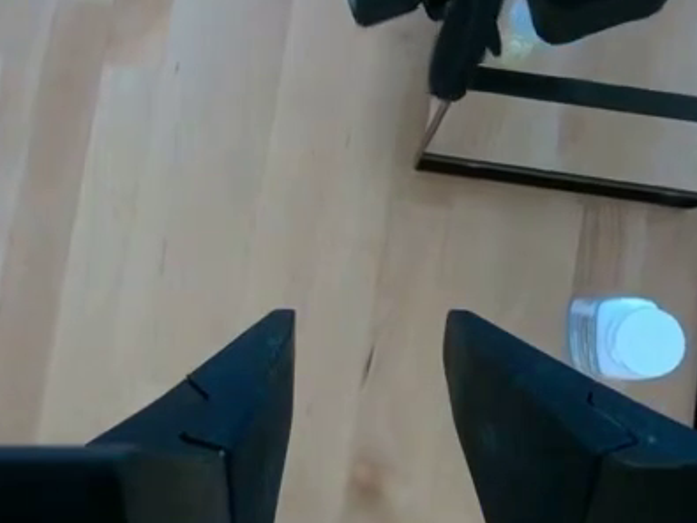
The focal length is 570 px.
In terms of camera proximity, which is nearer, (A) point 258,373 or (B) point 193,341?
(A) point 258,373

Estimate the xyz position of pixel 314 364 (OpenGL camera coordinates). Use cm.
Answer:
(-2.5, -7.5, -42.0)

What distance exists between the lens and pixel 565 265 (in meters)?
0.426

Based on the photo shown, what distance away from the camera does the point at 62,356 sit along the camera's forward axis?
1.372ft

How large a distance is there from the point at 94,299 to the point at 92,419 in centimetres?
8.9

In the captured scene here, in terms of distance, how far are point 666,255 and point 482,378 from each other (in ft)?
1.312

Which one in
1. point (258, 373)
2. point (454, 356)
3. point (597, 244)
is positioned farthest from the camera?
point (597, 244)

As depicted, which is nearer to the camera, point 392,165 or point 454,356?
point 454,356

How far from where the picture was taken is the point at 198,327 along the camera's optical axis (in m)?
0.421

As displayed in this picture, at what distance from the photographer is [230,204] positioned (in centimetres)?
42.7

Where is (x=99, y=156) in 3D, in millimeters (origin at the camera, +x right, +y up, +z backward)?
(-193, 81, -428)

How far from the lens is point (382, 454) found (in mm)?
417

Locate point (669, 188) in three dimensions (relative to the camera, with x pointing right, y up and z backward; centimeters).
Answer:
(21.1, 4.8, -38.5)

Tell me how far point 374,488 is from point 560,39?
0.320 m

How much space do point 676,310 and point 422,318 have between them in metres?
0.184

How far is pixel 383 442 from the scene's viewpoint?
41.7 cm

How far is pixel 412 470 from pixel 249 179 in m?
0.244

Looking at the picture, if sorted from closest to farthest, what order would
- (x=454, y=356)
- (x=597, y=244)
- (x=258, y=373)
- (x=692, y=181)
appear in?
1. (x=258, y=373)
2. (x=454, y=356)
3. (x=692, y=181)
4. (x=597, y=244)

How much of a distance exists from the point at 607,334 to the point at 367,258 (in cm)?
16.6

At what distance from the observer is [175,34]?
1.419ft

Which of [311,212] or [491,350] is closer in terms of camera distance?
[491,350]

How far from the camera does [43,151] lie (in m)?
0.427

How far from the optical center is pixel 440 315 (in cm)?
42.4
